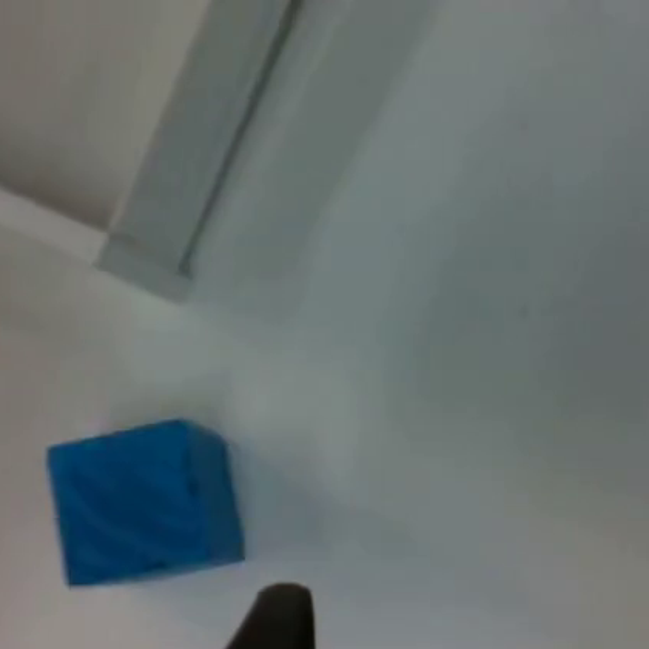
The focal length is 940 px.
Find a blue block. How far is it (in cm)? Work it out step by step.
Pixel: (145, 501)
Opposite edges: (57, 516), (231, 486)
Span in pixels = sqrt((231 - 57)**2 + (516 - 486)**2) = 177 px
Real span ~ 6.4 cm
Depth = focal length * real span / span in pixels = 940 * 6.4 / 177 = 34.0 cm
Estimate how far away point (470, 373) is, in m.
0.36
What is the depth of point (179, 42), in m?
0.41
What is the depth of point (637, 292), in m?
0.36
